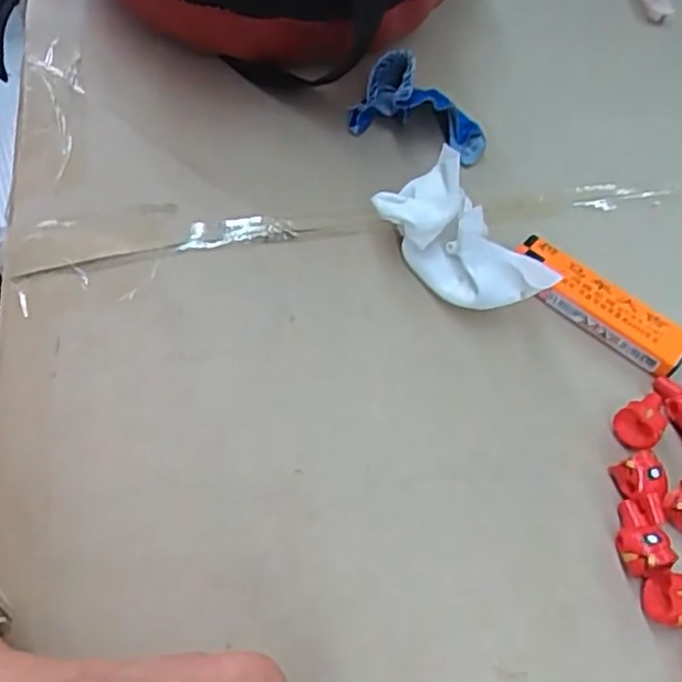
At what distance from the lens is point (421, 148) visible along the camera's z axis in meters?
0.363

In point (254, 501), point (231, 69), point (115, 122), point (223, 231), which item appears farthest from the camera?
point (231, 69)

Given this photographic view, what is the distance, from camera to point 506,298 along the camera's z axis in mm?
282

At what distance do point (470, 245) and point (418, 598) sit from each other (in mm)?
138

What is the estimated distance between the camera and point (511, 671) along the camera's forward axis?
22.6 cm

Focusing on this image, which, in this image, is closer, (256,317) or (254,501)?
(254,501)

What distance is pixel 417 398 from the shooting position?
0.908ft

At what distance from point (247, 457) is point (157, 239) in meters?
0.111

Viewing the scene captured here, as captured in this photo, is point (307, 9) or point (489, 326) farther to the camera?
point (307, 9)

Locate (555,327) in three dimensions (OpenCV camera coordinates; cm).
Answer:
(9.0, -0.6, 29.4)

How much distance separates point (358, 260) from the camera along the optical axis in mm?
313

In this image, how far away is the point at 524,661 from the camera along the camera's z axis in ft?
0.747

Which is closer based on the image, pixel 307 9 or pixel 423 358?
pixel 423 358

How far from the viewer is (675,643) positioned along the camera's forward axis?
0.768 ft

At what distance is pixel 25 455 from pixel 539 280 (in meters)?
0.209

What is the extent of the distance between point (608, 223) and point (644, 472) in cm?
13.3

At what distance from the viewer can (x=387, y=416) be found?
273 millimetres

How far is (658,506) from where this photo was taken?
0.251 metres

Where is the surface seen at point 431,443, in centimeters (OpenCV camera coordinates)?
(3.5, 4.0, 26.9)

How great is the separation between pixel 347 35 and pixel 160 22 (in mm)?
106

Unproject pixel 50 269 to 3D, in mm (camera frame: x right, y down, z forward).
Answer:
(-129, -32, 306)

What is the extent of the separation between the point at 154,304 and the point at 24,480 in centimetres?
8.6

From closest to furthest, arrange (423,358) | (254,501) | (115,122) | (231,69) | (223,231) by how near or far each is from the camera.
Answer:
1. (254,501)
2. (423,358)
3. (223,231)
4. (115,122)
5. (231,69)
